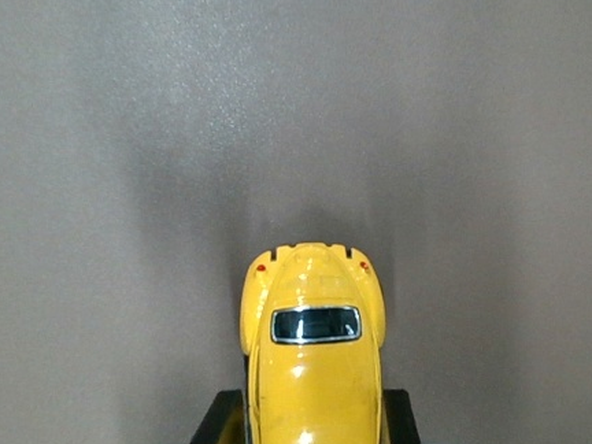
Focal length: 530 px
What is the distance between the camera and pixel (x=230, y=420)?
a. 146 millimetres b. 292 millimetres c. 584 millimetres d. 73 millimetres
a. 146 millimetres
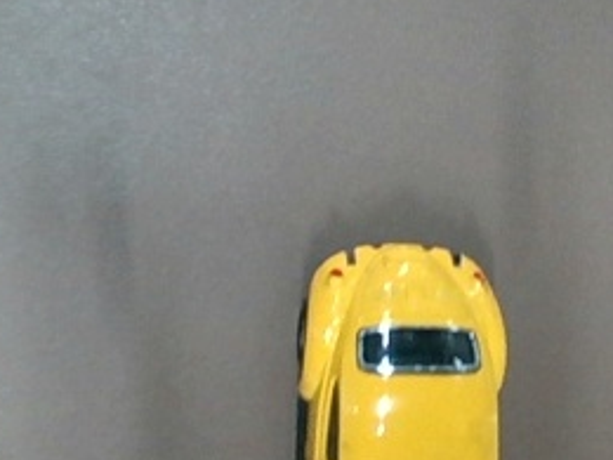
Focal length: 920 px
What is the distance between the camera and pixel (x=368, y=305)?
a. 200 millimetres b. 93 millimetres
a. 200 millimetres
